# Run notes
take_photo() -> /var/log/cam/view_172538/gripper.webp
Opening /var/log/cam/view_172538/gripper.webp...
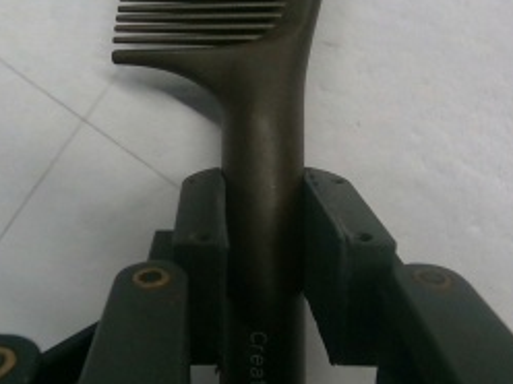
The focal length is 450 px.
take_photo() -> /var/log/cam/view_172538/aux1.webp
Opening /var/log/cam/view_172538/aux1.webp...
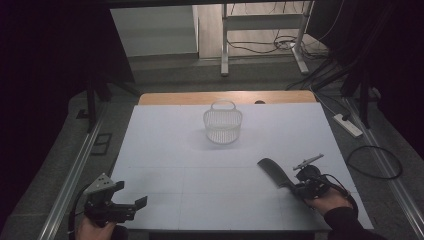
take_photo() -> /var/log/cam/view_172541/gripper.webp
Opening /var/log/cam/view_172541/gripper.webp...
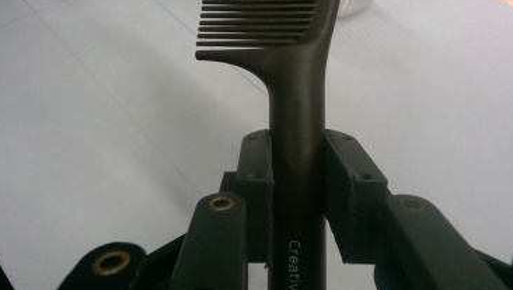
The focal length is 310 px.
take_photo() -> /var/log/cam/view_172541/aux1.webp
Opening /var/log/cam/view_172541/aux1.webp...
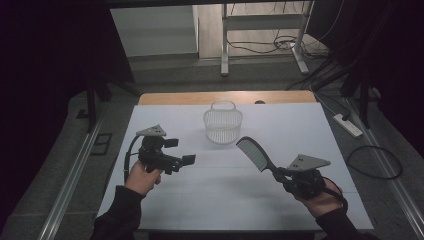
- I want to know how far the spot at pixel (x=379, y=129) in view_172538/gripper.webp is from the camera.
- 11.7 cm
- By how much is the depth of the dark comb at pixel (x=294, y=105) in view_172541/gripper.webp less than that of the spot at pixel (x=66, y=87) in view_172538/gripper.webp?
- 2.7 cm
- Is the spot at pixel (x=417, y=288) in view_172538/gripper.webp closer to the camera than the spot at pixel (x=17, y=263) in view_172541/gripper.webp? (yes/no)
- yes
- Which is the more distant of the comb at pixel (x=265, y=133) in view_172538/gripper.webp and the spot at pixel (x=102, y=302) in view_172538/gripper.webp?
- the spot at pixel (x=102, y=302) in view_172538/gripper.webp
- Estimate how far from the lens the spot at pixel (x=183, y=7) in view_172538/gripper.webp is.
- 9.0 cm
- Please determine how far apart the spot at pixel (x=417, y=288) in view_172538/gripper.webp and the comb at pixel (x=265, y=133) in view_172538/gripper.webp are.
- 3.8 cm
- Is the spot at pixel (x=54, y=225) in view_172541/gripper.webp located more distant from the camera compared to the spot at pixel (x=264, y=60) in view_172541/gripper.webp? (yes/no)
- yes
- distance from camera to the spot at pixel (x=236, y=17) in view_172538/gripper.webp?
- 8.8 cm
